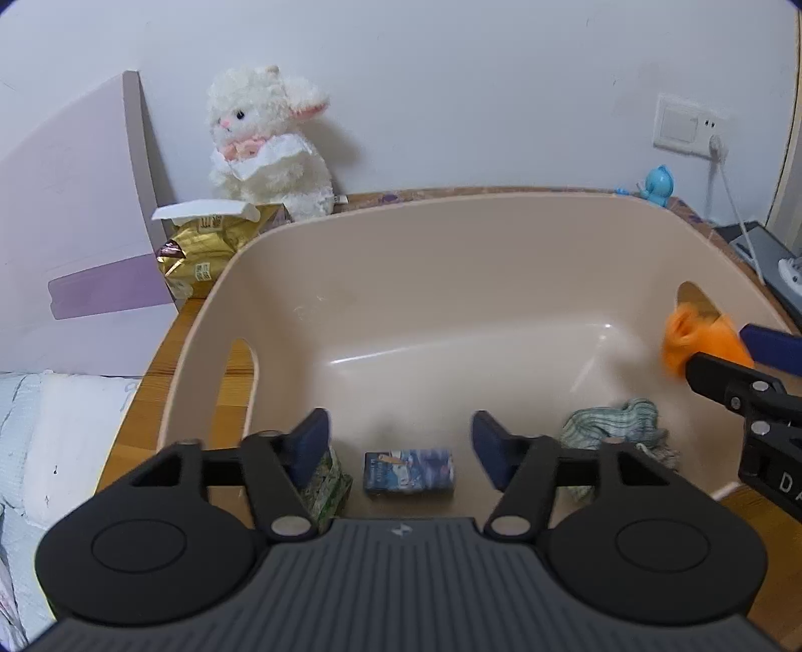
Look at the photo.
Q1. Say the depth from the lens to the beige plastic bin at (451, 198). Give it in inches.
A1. Approximately 8.9 in.

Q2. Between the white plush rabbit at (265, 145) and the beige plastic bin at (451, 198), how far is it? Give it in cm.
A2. About 26.1 cm apart.

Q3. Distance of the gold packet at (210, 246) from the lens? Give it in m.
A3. Roughly 0.352 m.

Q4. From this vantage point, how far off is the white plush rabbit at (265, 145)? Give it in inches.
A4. Approximately 14.4 in.

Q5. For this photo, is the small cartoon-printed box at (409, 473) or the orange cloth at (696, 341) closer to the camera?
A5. The orange cloth is in front.

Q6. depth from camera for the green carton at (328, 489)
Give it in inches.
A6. About 7.1 in.

